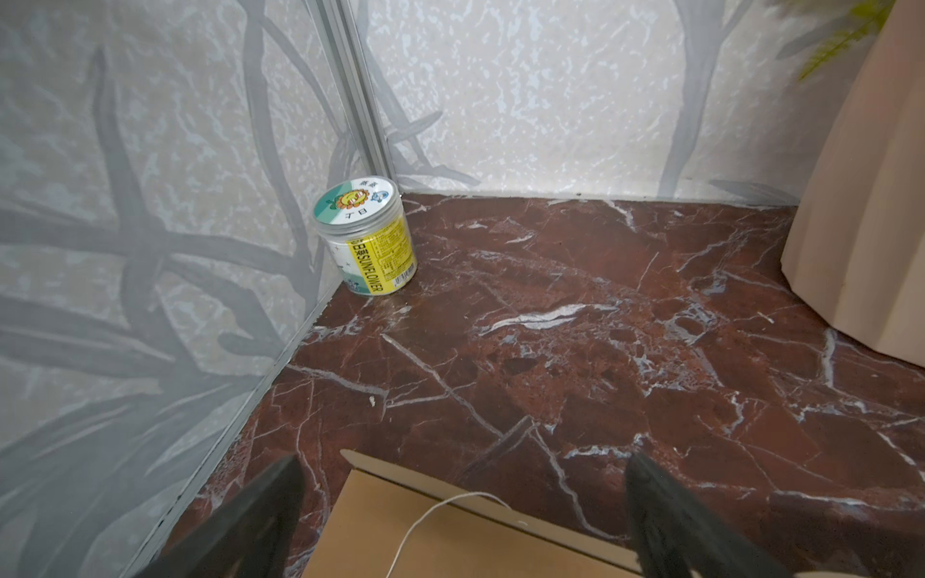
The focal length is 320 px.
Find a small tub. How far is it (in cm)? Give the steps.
Position in the image: (361, 221)
Endpoints: (328, 247), (407, 227)
Size in the image = √((407 - 328)² + (247 - 227)²) = 81 px
Real size ≈ 7.5 cm
Depth = focal length · real size / size in the image = 320 · 7.5 / 81 = 29.6 cm
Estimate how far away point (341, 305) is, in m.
0.336
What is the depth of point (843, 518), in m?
0.175
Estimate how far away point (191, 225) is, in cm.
27.1
